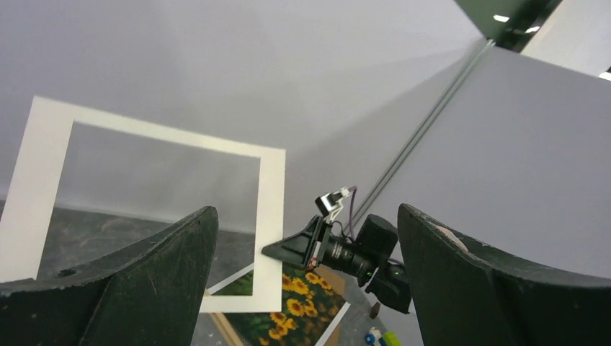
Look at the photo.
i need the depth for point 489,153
About 0.945 m from the camera.
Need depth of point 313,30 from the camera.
Close to 0.787 m.
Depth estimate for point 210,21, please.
Somewhere near 0.677 m.
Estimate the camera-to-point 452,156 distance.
Close to 1.036 m.
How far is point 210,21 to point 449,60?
I'd say 0.770 m.
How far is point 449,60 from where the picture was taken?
Approximately 1.031 m.
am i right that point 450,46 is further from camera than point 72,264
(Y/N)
Y.
